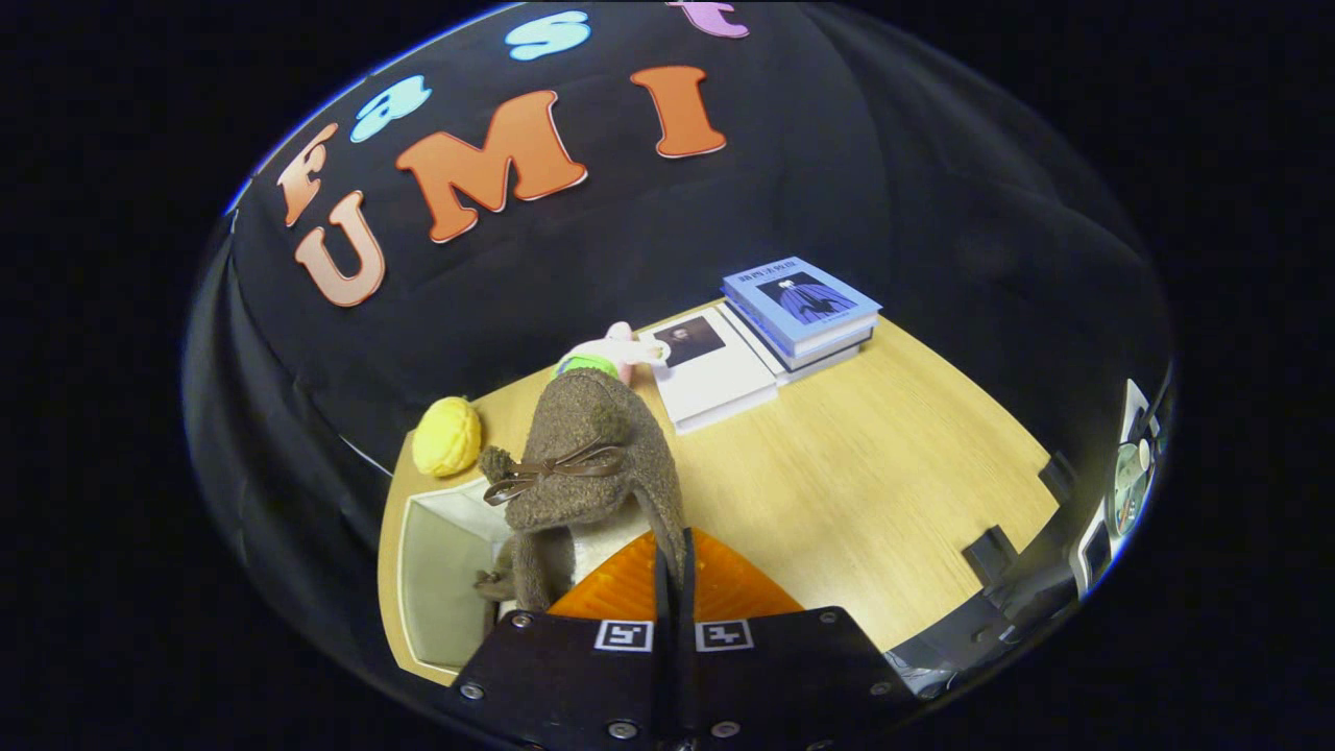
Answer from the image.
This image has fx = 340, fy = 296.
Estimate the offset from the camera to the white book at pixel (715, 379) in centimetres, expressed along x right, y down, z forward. [5.8, -1.7, 49.8]
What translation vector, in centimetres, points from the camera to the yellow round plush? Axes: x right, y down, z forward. [-39.5, 9.9, 48.8]
